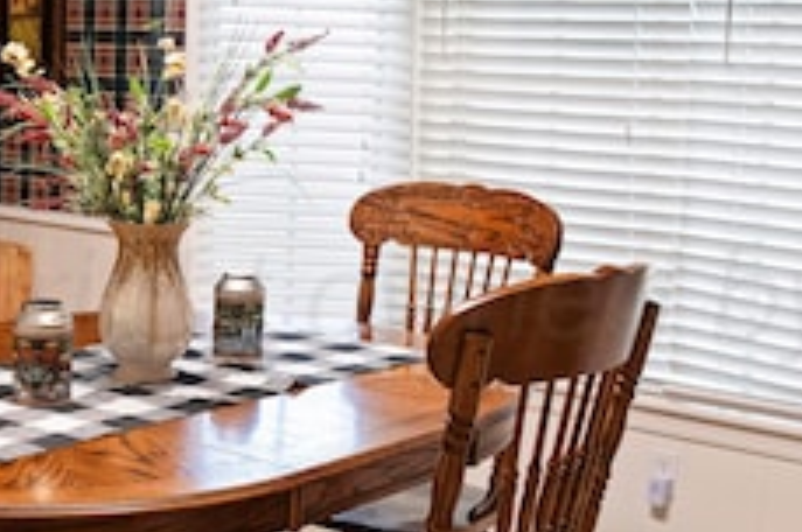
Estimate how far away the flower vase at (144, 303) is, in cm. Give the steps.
Opposite edges: (144, 223), (144, 384)
Actual span ≈ 26.9 cm
Span in the image = 384 - 223 = 161 px
Focal length ≈ 1590 px
Depth = focal length · actual span / span in the image = 1590 · 26.9 / 161 = 265.7 cm
